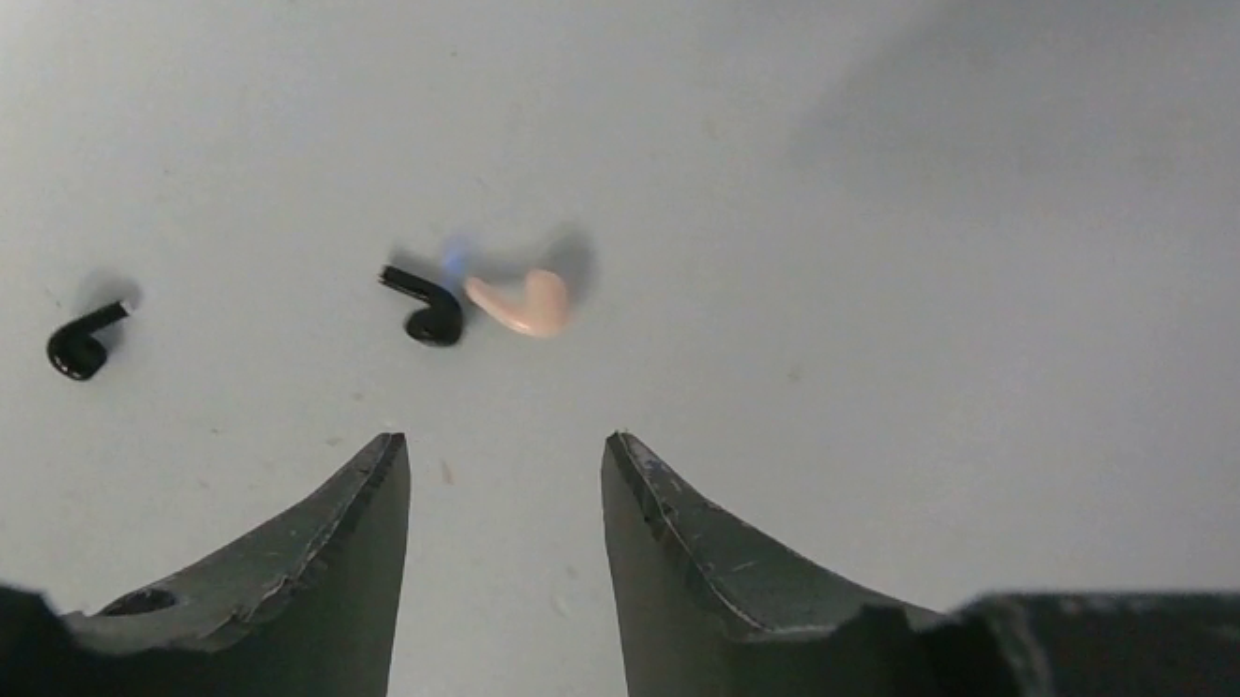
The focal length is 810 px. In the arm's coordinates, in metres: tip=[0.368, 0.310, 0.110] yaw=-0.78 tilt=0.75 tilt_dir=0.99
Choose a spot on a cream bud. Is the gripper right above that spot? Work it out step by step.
Cream bud: at (527, 300)
Spot straight below the gripper: (565, 368)
Error right in the picture ~ -0.010 m
Error up in the picture ~ 0.021 m
Picture right, in the arm's axes = (cos(yaw), sin(yaw)) = (cos(-0.78), sin(-0.78)) = (0.711, -0.703)
Picture up, in the arm's axes = (-sin(yaw), cos(yaw)) = (0.703, 0.711)
Move = error right * picture right + error up * picture up = -0.010 * (0.711, -0.703) + 0.021 * (0.703, 0.711) = (0.008, 0.022) m
New position = tip + move = (0.368, 0.310) + (0.008, 0.022) = (0.376, 0.332) m
Distance to move = sqrt(0.008**2 + 0.022**2) = 0.023 m
Lined up (within 0.02 m)? 0.023 >= 0.02, so no
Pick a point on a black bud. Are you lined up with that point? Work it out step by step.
Black bud: at (435, 313)
Spot straight below the gripper: (565, 368)
Error right in the picture ~ -0.037 m
Error up in the picture ~ 0.016 m
Picture right, in the arm's axes = (cos(yaw), sin(yaw)) = (cos(-0.78), sin(-0.78)) = (0.711, -0.703)
Picture up, in the arm's axes = (-sin(yaw), cos(yaw)) = (0.703, 0.711)
Move = error right * picture right + error up * picture up = -0.037 * (0.711, -0.703) + 0.016 * (0.703, 0.711) = (-0.015, 0.037) m
New position = tip + move = (0.368, 0.310) + (-0.015, 0.037) = (0.353, 0.347) m
Distance to move = sqrt((-0.015)**2 + 0.037**2) = 0.040 m
Lined up (within 0.02 m)? 0.040 >= 0.02, so no
